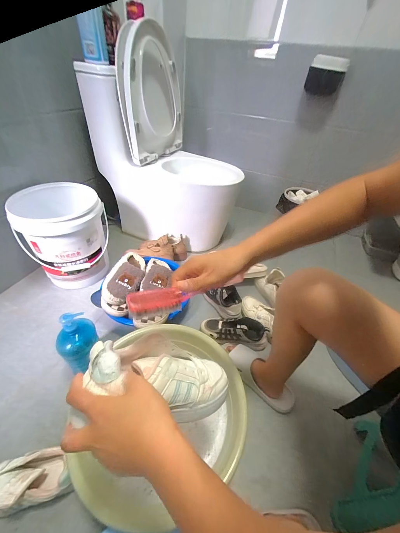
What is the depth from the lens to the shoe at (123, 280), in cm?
81.1
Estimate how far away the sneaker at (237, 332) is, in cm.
80.1
